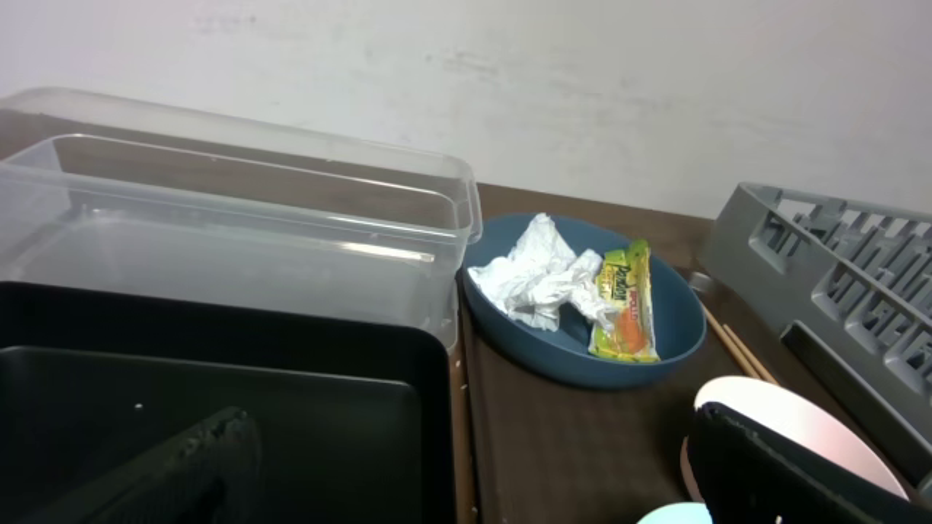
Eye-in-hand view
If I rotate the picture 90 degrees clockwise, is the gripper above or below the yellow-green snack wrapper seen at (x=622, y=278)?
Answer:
above
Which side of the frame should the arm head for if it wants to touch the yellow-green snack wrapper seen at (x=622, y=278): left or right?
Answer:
right
